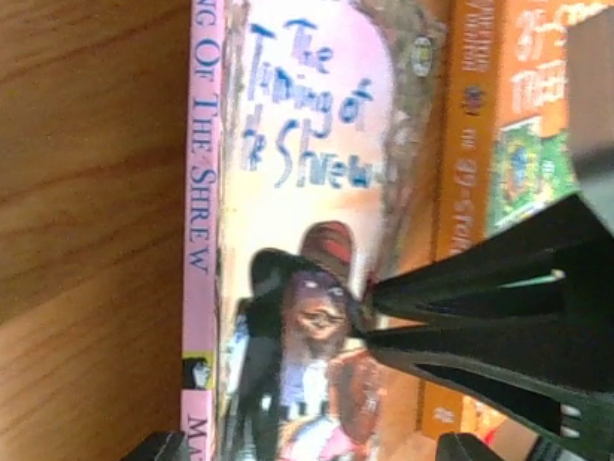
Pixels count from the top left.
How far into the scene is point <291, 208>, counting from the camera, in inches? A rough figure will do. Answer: 6 inches.
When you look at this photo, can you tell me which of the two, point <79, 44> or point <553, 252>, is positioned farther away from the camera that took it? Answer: Point <553, 252>.
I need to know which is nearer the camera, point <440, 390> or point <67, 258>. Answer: Point <67, 258>.
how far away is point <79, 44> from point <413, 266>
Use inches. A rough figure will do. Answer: 6 inches.
